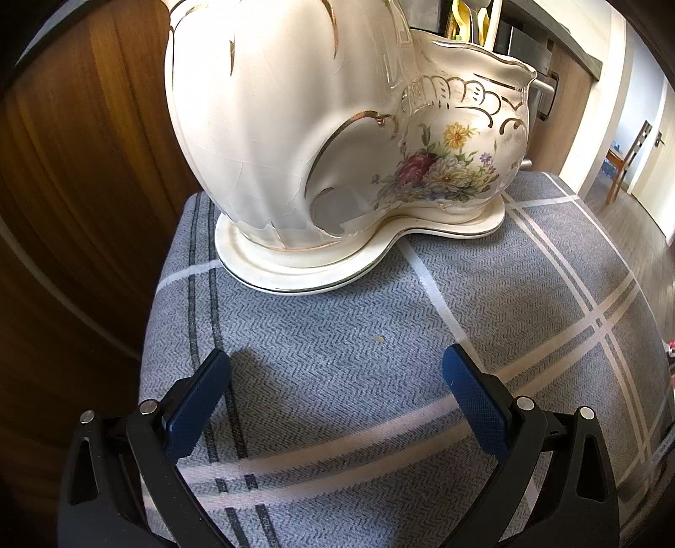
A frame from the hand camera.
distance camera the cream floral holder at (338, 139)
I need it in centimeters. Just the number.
6.2

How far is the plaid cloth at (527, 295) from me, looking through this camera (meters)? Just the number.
0.130

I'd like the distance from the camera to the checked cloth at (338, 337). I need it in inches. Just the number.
4.7

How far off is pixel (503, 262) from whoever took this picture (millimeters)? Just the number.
145

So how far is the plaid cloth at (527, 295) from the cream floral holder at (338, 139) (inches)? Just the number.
5.7

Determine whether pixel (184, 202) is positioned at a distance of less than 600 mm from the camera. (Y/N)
Y

